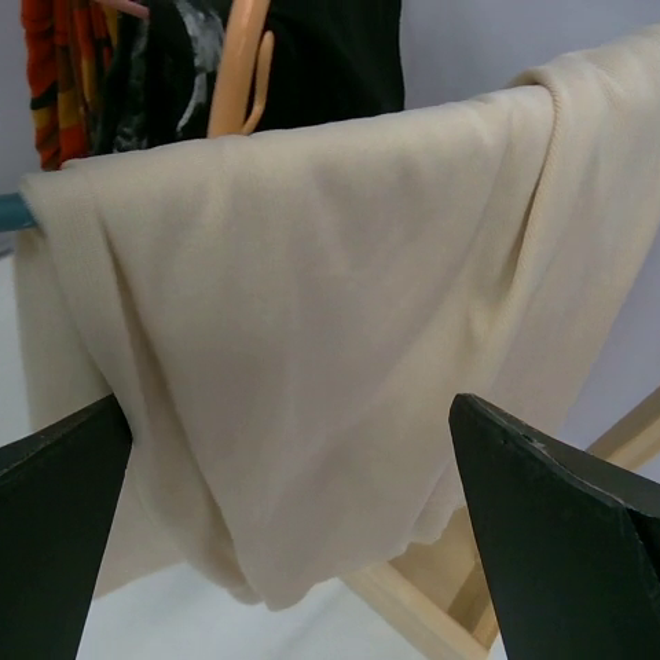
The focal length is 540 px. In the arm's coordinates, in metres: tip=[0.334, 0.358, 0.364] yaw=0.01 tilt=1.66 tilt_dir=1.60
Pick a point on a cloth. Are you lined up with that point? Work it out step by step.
Cloth: at (283, 299)
Where the gripper would land if lowered vertically: (290, 407)
Error right in the picture ≈ -0.008 m
Error up in the picture ≈ 0.006 m
Picture right, in the arm's axes = (cos(yaw), sin(yaw)) = (cos(0.01), sin(0.01)) = (1.000, 0.010)
Picture up, in the arm's axes = (-sin(yaw), cos(yaw)) = (-0.010, 1.000)
Move = error right × picture right + error up × picture up = -0.008 × (1.000, 0.010) + 0.006 × (-0.010, 1.000) = (-0.008, 0.006) m
Target = tip + move = (0.334, 0.358) + (-0.008, 0.006) = (0.326, 0.364) m
Distance to move = √((-0.008)² + 0.006²) = 0.010 m
Lined up (within 0.02 m)? 0.010 < 0.02, so yes
